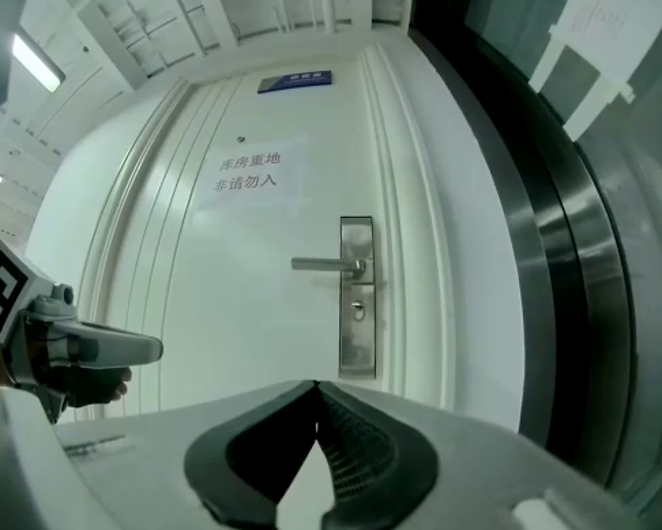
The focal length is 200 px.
### Say which is more distant from the camera: the point at (440, 342) or the keyhole at (357, 314).
The keyhole at (357, 314)

### How far off is the blue plate at (296, 82) from whoever took this picture? No need to be exact.
64 centimetres

### Is it the point at (241, 157) or the point at (506, 301) that's closer to the camera?
The point at (506, 301)

### Checking: how far is the point at (241, 157) from the keyhole at (357, 314)? No need to be exact.
54 centimetres

### Is the point at (173, 245) nearer to the point the photo was taken from than the point at (361, 269)? Reply YES or NO.
NO

